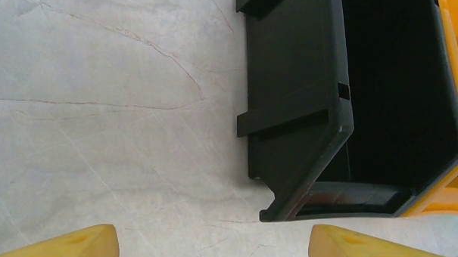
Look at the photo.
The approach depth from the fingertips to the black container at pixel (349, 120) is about 0.046 metres.
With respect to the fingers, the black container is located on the right.
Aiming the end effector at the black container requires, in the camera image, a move up.
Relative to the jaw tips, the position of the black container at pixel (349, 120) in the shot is higher.
